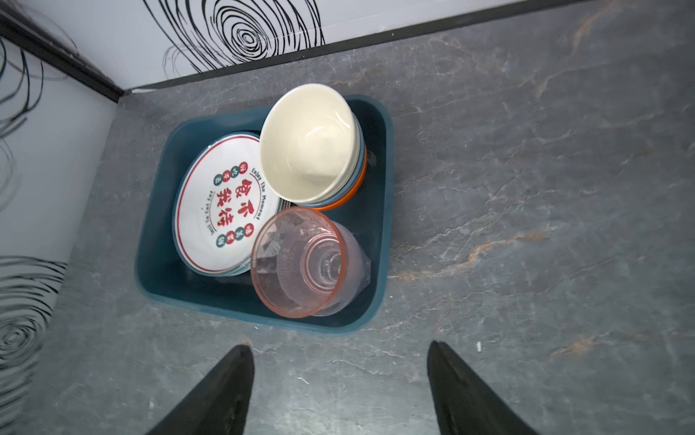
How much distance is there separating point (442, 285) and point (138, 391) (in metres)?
0.48

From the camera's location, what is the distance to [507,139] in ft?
0.94

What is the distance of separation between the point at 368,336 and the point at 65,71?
2.718 feet

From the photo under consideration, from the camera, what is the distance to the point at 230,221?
356 millimetres

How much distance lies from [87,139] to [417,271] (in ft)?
2.63

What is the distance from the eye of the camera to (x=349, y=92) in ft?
1.23

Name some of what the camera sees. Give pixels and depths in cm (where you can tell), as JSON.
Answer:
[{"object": "dark teal plastic bin", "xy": [154, 241], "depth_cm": 35.9}, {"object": "clear glass", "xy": [355, 264]}, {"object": "pink tumbler", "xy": [297, 259]}]

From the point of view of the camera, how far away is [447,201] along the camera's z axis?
29.2 cm

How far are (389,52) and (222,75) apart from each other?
347 mm

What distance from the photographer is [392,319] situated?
283mm

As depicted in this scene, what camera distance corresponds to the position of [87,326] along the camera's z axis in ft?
1.48

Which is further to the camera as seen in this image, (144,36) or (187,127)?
(144,36)

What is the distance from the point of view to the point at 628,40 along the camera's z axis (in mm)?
269

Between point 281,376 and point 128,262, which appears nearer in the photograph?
point 281,376

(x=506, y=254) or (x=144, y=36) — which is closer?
(x=506, y=254)

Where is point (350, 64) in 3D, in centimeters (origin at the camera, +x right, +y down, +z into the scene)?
(1.8, -22.6, 38.6)

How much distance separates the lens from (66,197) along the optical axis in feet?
1.82

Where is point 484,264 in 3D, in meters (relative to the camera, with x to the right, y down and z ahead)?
(0.159, 0.049, 0.266)
